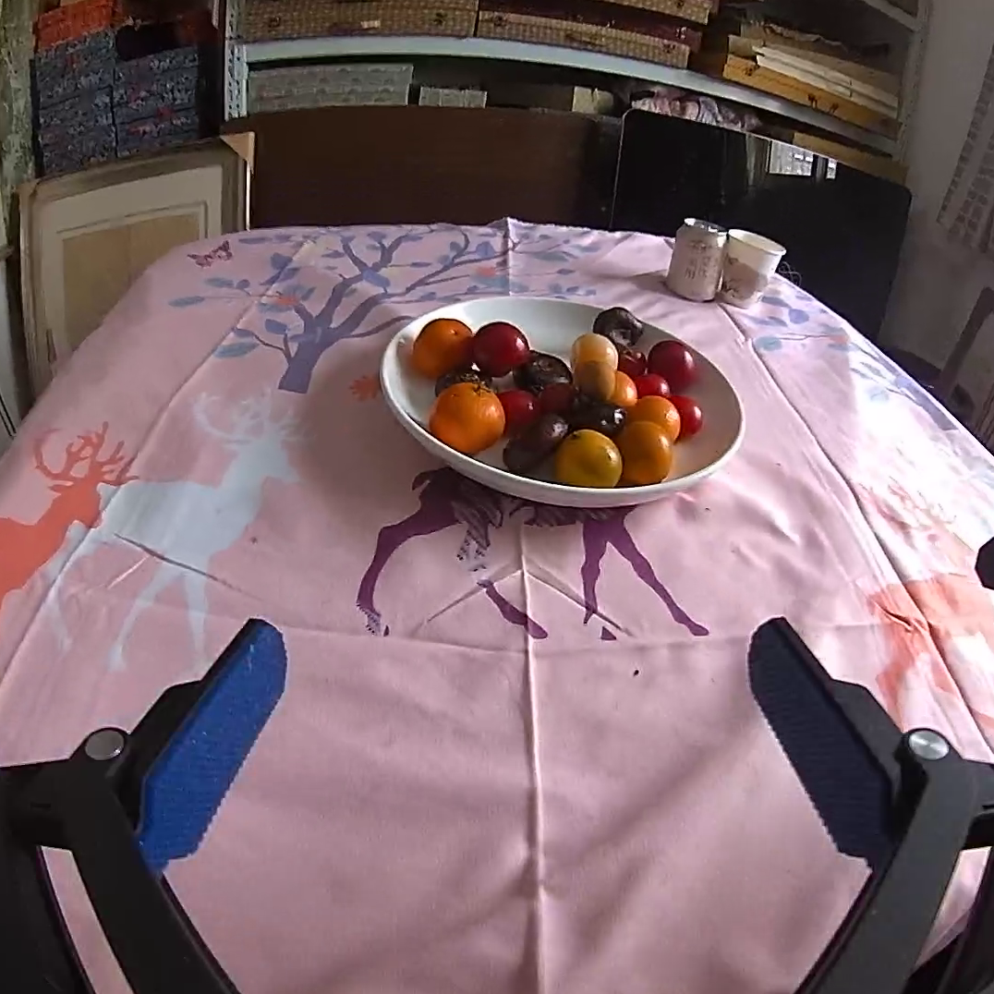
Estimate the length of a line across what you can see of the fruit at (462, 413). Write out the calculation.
Physical span ≈ 4.4 cm
Opposite edges: (436, 400), (502, 433)
Span in the image = √((502 − 436)² + (433 − 400)²) = 74 px
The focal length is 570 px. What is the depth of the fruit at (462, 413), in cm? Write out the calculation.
Depth = focal length × physical span ÷ span in the image = 570 × 4.4 ÷ 74 = 33.9 cm
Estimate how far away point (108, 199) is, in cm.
97.1
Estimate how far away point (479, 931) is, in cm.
14.8
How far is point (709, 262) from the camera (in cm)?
61.0
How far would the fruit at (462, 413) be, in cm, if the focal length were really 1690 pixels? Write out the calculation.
Depth = focal length × physical span ÷ span in the image = 1690 × 4.4 ÷ 74 = 100.5 cm
